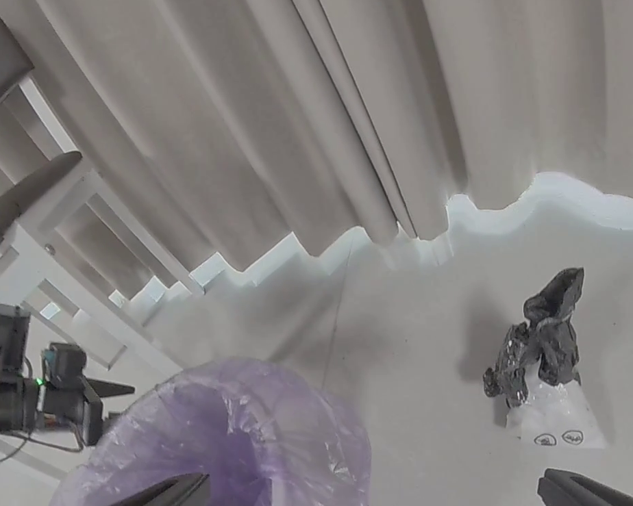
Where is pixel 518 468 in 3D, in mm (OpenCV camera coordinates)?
(217, 233, 302)

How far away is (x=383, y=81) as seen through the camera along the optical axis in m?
0.45

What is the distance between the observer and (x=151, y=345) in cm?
45.5

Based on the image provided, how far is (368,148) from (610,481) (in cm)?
52.8

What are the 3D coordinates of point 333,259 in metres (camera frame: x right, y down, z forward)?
(0.034, 0.013, 0.731)

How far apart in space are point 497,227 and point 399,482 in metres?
0.45

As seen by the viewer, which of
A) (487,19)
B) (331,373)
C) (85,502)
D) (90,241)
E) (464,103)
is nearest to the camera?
(85,502)

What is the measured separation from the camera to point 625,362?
0.32 m

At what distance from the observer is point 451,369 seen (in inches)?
17.08

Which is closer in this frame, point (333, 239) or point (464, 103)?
point (464, 103)

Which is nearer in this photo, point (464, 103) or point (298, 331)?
point (464, 103)

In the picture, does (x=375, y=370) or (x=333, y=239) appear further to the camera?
(x=333, y=239)

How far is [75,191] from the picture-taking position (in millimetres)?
630

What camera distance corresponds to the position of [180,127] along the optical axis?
640 millimetres

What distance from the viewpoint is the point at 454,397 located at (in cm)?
40.3

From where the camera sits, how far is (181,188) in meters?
0.69

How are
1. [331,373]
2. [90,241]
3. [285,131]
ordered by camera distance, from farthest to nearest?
[90,241] → [285,131] → [331,373]

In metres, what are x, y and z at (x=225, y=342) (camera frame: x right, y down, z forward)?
(-0.187, 0.174, 0.696)

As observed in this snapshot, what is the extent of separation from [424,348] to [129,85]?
25.64 inches

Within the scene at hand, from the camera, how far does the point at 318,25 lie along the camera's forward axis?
1.364ft

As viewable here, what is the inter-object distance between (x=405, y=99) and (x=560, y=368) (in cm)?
39.0

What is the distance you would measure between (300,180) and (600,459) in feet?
2.00

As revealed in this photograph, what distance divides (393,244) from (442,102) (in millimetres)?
276
